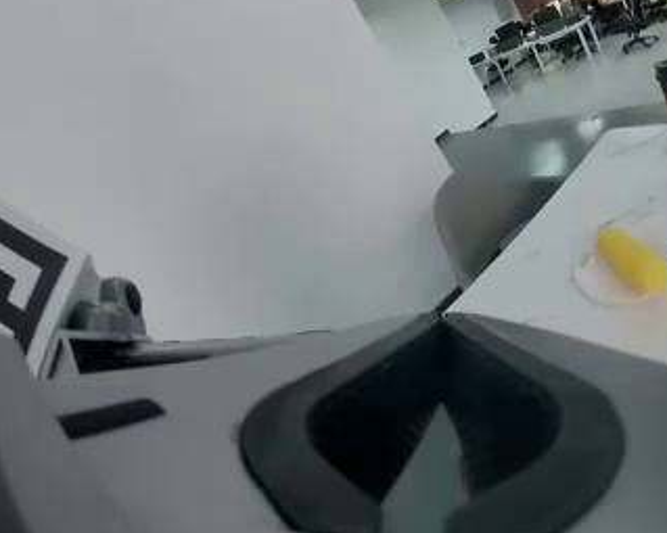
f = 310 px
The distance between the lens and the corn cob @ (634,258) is 298 mm.
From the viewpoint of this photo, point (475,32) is 3876 mm away.
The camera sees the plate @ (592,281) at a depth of 368 mm.
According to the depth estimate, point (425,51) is 3471 mm from the camera.
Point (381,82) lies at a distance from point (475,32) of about 4536 mm.
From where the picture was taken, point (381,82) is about 1183 mm away.
